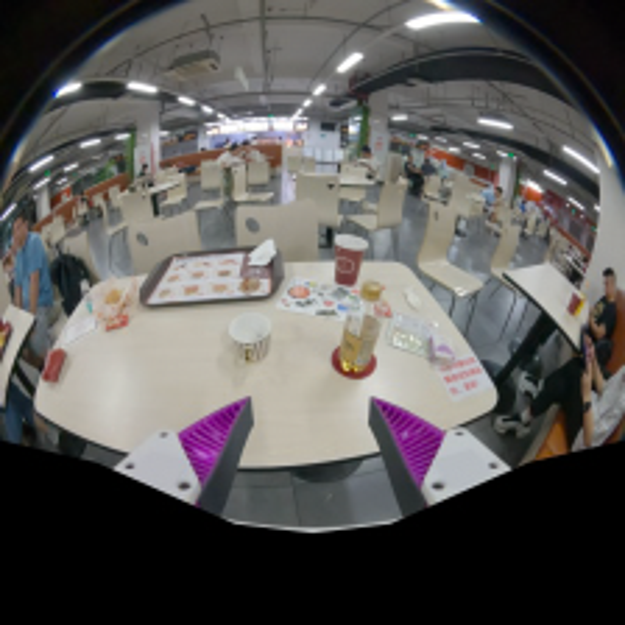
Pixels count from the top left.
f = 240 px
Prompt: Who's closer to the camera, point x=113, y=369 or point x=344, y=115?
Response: point x=113, y=369

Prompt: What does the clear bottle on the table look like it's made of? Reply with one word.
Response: Plastic

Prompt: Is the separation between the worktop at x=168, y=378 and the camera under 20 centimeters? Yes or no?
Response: no

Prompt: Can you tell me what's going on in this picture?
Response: A two-fingered gripper is held in front of a table with a tray, cups and a bottle in a large dining hall where people are sitting.

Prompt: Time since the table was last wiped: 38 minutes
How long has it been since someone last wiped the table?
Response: 38 minutes

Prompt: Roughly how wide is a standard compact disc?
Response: A standard compact disc is about 12 centimetres across.

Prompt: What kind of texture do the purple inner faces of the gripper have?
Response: Ridged, with parallel lines

